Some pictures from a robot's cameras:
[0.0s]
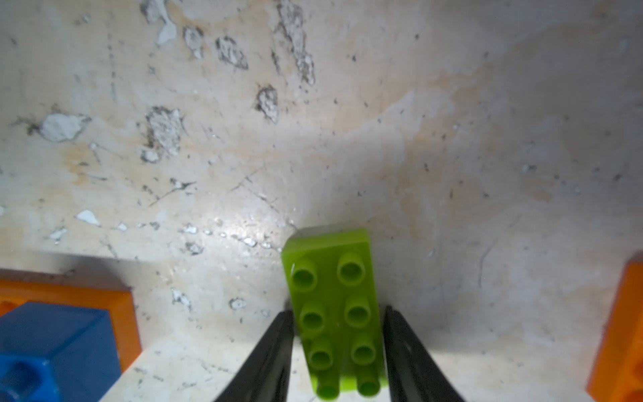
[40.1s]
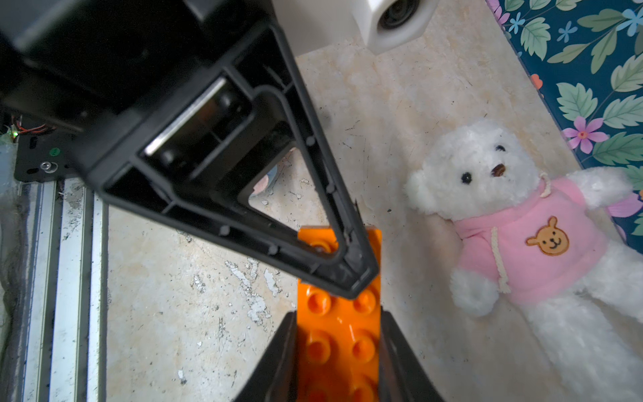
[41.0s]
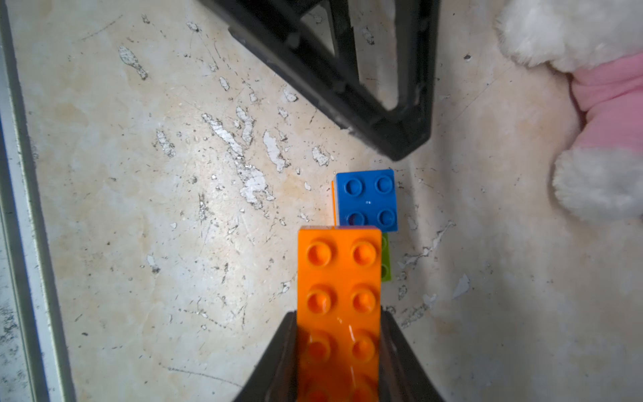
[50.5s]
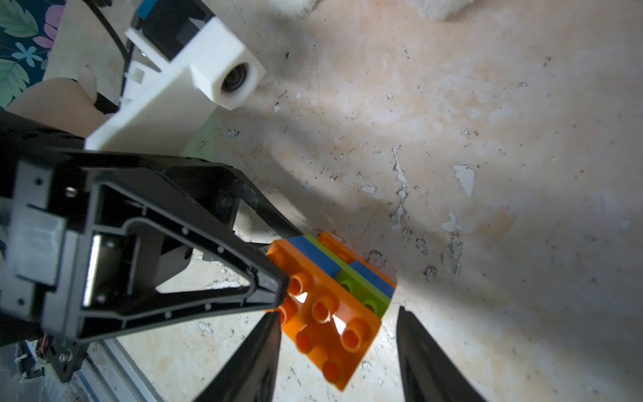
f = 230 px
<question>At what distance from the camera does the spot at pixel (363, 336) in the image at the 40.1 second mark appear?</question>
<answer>7.8 cm</answer>
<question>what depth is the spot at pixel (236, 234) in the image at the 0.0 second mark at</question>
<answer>8.3 cm</answer>
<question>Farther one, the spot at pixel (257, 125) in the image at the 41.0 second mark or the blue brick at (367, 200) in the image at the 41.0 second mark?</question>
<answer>the spot at pixel (257, 125) in the image at the 41.0 second mark</answer>
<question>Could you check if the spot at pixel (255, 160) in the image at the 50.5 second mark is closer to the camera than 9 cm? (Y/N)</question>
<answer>N</answer>
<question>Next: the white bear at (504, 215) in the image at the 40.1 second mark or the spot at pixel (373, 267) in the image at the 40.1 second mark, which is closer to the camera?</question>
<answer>the spot at pixel (373, 267) in the image at the 40.1 second mark</answer>
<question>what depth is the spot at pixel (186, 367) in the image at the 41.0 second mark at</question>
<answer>16.8 cm</answer>
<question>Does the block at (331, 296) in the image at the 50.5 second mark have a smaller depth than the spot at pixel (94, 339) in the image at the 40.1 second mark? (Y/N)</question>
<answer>Y</answer>
